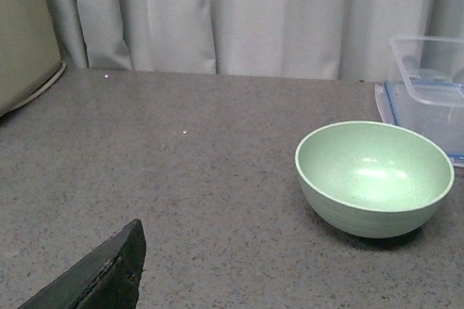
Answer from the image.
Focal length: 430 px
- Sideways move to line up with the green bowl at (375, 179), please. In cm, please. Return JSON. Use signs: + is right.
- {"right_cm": 9.1}
